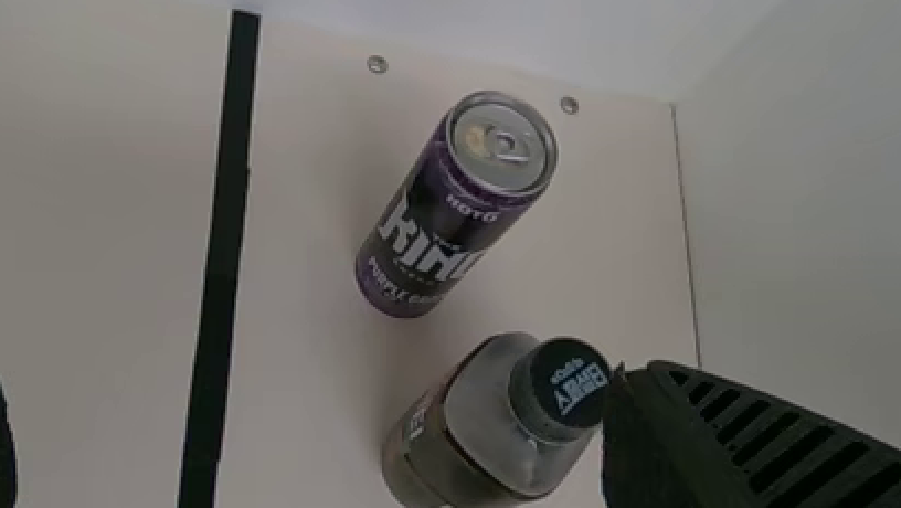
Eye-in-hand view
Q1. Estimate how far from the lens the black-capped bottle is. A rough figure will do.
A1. Depth: 37 cm.

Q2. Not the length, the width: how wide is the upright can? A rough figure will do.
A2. Roughly 5 cm.

